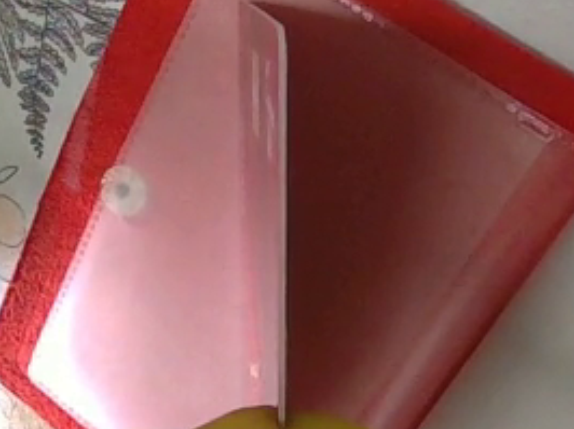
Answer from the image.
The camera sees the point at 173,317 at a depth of 6 inches.
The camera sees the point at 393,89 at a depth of 5 inches.
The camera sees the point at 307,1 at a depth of 5 inches.
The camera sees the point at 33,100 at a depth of 6 inches.
